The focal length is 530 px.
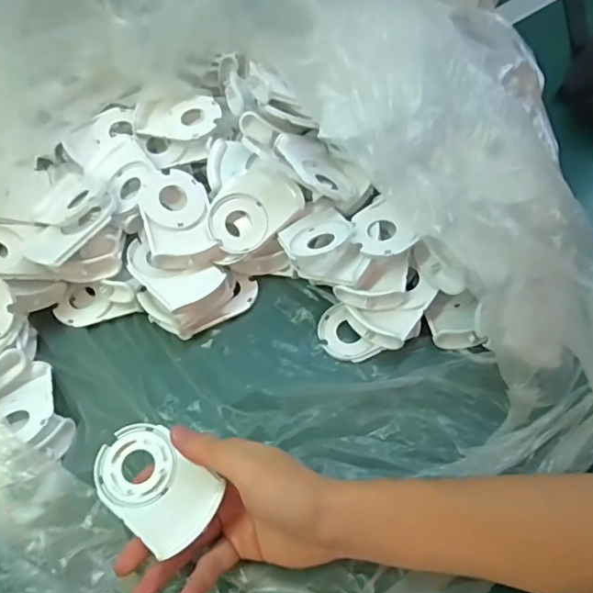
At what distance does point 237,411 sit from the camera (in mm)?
419

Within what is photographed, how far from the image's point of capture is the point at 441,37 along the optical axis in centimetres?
41.6

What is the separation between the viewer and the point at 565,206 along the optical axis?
1.242 ft

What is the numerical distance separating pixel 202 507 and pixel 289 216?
0.797ft

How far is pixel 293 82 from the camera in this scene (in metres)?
0.468

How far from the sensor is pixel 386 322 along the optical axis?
1.418ft

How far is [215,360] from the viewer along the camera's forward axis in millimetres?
449

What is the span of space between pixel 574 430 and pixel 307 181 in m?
0.277

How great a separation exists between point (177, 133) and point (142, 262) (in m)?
0.132

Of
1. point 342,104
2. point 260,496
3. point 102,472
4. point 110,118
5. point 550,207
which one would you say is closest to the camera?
point 260,496

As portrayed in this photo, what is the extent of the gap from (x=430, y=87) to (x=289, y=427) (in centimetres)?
28.1

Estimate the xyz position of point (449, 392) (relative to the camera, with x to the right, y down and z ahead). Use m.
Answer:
(0.119, 0.074, 0.408)

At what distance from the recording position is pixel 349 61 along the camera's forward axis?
0.437 meters

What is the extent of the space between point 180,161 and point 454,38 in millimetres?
261

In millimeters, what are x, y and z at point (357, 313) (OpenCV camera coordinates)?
(51, 14, 437)

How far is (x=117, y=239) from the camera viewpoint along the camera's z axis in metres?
0.458

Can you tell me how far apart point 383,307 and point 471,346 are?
7.9 centimetres

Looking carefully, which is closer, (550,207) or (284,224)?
(550,207)

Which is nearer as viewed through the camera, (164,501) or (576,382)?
(164,501)

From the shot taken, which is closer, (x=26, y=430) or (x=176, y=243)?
(x=26, y=430)

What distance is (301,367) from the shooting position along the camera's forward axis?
1.423ft

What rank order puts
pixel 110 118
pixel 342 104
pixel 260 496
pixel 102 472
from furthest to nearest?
1. pixel 110 118
2. pixel 342 104
3. pixel 102 472
4. pixel 260 496

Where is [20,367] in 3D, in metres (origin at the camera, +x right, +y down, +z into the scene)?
(-0.220, 0.057, 0.432)
